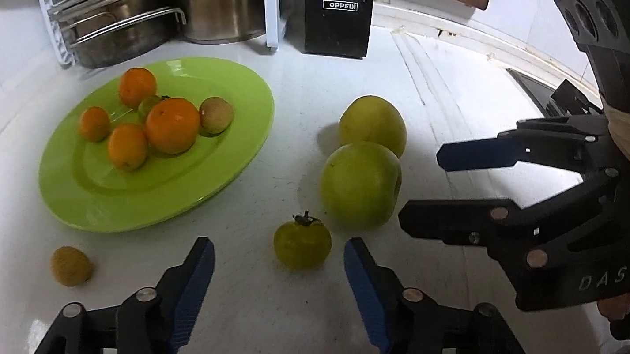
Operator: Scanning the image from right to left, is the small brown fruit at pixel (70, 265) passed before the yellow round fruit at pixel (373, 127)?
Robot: No.
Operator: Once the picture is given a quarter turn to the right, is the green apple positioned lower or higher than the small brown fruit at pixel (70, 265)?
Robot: Lower.
